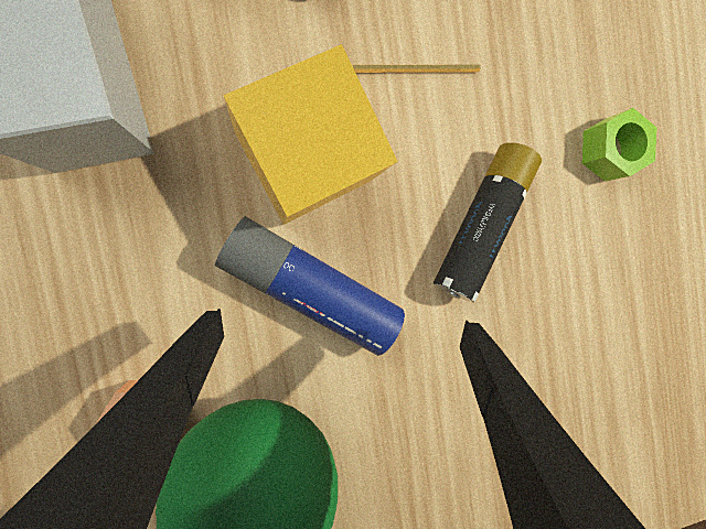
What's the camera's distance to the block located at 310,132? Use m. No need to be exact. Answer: The depth is 0.12m.
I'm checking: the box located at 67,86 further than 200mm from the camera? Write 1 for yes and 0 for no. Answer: 0
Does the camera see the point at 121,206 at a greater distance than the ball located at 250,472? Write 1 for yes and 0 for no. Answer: 1
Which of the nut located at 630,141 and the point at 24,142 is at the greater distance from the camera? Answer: Looks like the nut located at 630,141.
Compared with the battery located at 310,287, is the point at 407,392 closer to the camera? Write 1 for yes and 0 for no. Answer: 0
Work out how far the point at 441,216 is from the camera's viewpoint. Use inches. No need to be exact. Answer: The depth is 7in.
